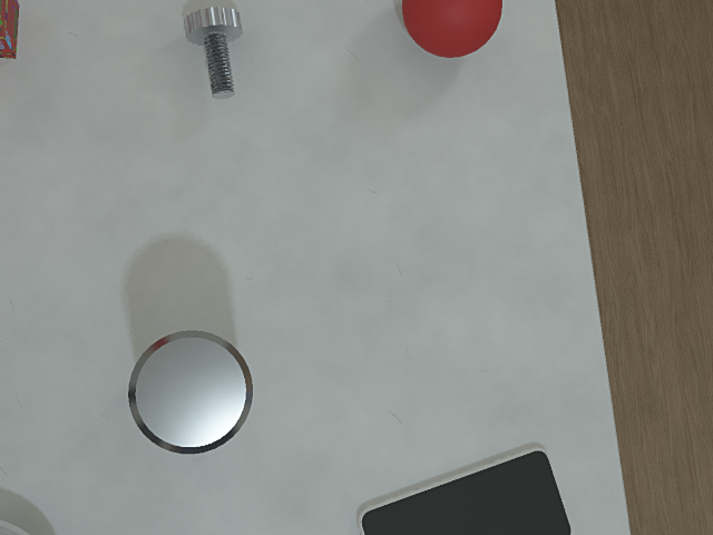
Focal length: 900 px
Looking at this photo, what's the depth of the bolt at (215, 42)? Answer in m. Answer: ~0.604 m
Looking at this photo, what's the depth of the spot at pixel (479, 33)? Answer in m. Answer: ~0.612 m
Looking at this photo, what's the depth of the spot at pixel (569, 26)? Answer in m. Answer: ~1.534 m
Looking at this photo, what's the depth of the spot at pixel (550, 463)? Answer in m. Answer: ~0.629 m
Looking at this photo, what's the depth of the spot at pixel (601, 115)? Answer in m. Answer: ~1.524 m
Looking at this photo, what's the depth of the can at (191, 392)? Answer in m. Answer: ~0.480 m
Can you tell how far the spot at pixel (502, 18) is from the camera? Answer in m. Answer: ~0.672 m
